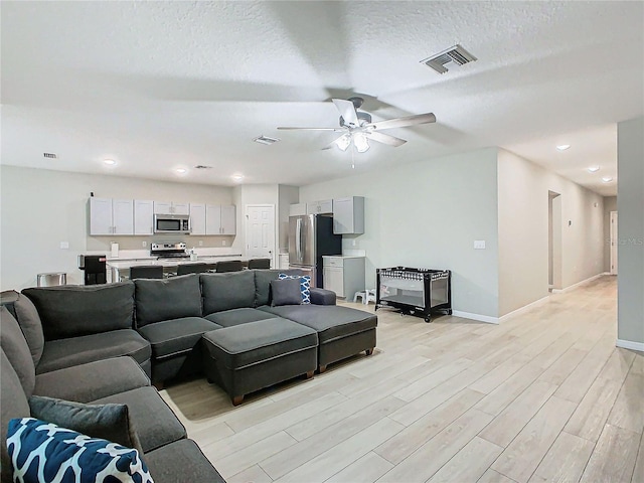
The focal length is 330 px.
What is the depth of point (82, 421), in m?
0.98
